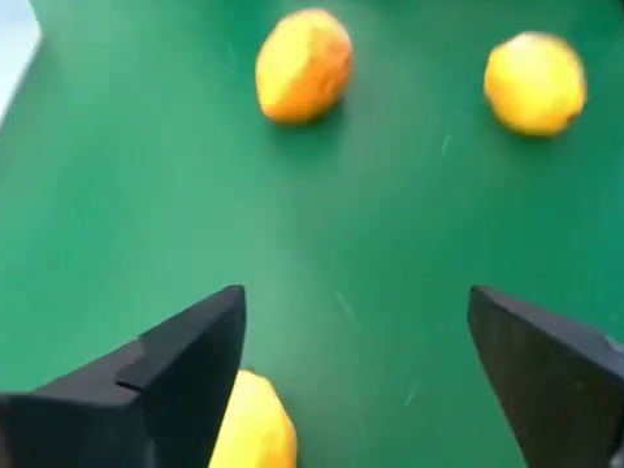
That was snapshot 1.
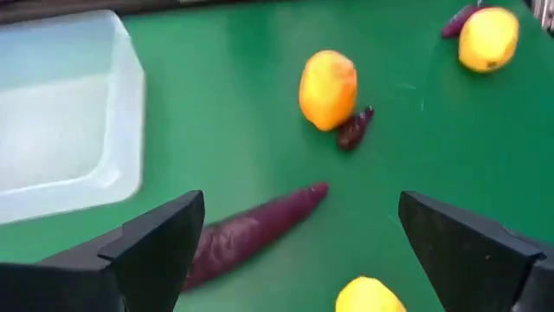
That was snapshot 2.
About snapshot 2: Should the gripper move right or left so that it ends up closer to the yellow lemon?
right
